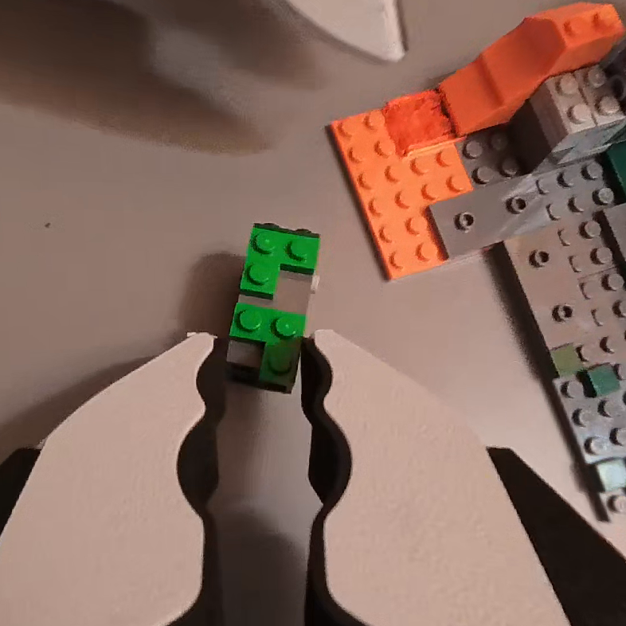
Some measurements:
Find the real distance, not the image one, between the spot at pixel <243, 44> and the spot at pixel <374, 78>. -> 0.039 m
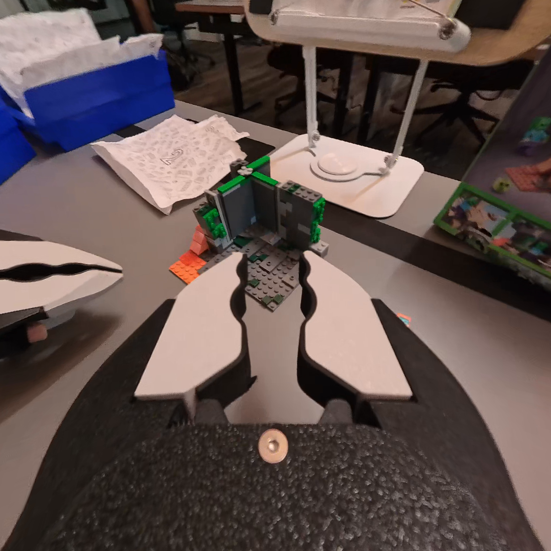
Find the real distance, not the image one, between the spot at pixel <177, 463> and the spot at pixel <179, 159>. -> 0.461 m
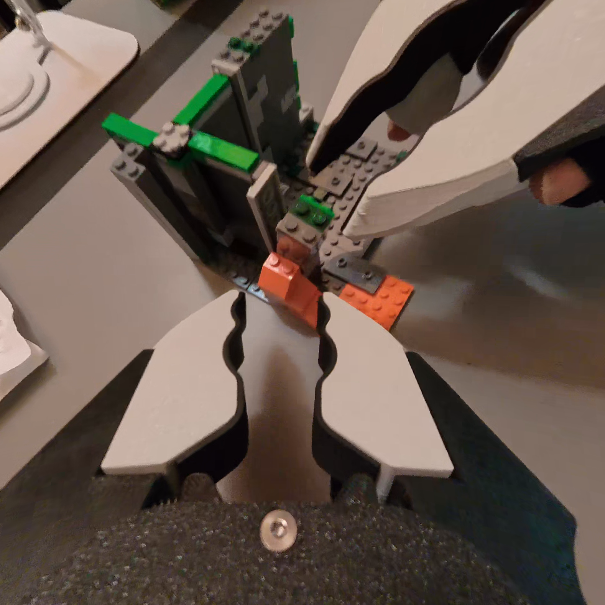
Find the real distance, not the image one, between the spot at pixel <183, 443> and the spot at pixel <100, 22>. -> 0.437 m
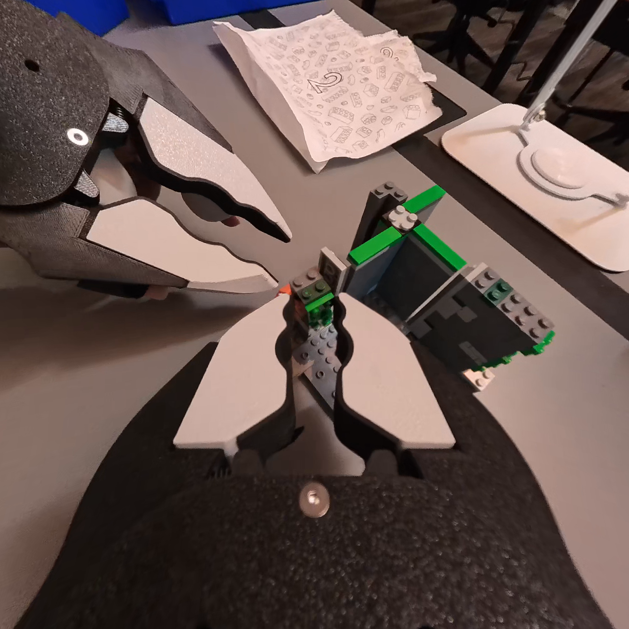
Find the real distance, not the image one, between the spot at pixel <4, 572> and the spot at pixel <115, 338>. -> 0.119 m
